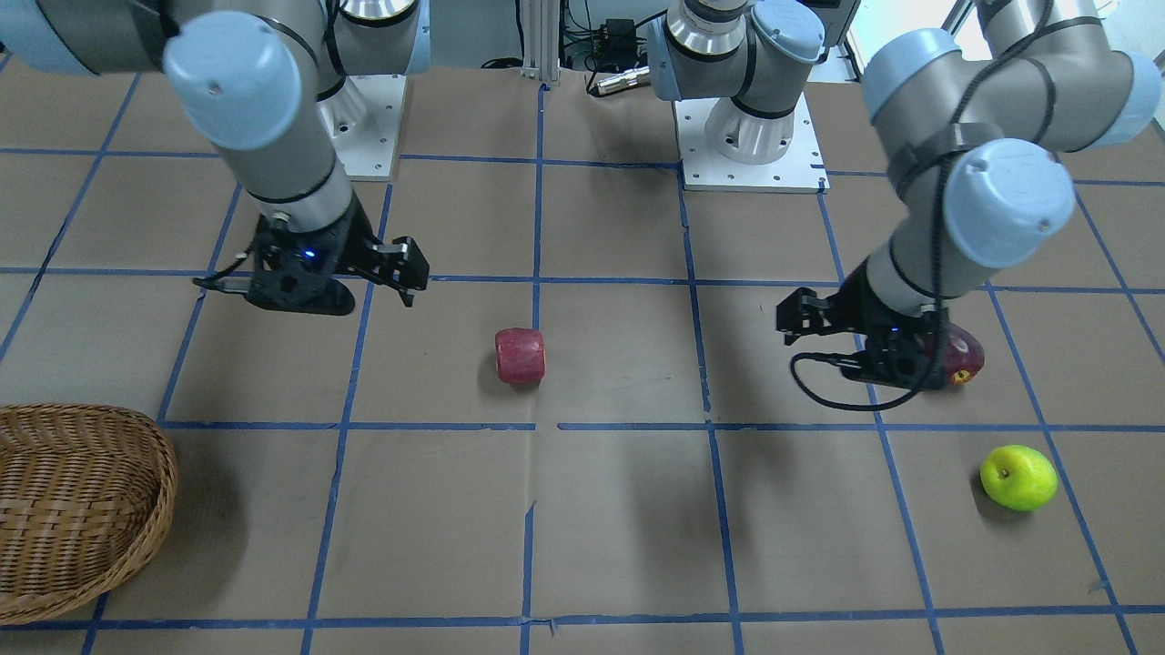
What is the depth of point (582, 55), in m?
2.258
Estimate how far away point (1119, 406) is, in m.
0.904
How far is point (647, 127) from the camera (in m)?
1.144
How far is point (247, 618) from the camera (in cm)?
72.1
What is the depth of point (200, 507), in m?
0.780
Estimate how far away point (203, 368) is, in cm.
87.2
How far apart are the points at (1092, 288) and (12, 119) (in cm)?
181.7
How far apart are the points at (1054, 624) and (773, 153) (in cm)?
77.0
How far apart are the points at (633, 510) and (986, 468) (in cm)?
46.4
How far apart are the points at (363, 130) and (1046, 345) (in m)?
1.139
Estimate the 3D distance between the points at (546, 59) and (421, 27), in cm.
29.2
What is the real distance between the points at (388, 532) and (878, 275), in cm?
61.9
